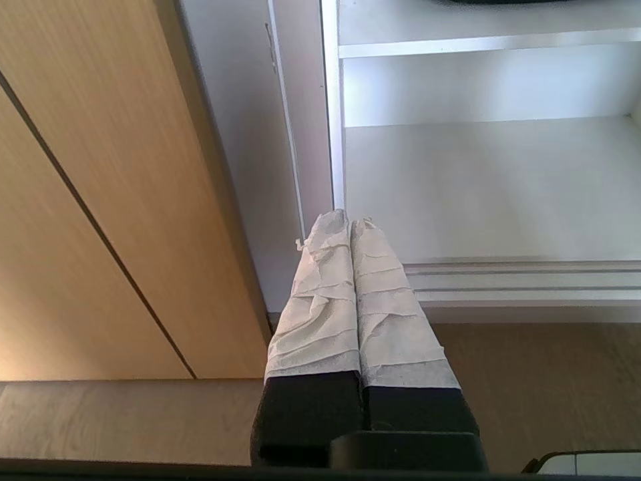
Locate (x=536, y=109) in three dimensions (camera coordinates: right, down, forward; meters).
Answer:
(0.567, -0.344, 1.172)

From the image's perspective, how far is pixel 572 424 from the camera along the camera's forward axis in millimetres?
752

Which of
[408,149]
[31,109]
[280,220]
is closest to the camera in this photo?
[31,109]

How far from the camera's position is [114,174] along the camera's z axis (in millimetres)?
442

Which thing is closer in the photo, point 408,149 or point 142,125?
point 142,125

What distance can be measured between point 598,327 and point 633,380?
11.1 cm

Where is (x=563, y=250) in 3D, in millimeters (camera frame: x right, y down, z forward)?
(503, 20, 922)

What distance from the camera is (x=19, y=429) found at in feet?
2.551

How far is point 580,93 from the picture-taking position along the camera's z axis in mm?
1142

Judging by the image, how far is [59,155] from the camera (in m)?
0.424

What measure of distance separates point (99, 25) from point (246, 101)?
0.195 metres

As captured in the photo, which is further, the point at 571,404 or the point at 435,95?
the point at 435,95

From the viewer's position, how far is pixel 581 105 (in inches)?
45.96

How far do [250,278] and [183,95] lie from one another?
292 mm

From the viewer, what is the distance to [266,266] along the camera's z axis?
0.745 m

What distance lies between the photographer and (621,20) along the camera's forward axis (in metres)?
0.582

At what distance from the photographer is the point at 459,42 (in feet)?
1.907

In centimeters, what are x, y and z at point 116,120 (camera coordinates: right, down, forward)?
(-18.9, -11.1, 39.6)

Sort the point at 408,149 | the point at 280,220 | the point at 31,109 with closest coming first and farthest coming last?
the point at 31,109, the point at 280,220, the point at 408,149

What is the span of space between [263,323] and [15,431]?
0.530 meters

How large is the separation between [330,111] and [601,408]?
68.9 centimetres

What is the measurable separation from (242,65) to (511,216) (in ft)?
2.377

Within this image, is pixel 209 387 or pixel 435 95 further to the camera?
pixel 435 95
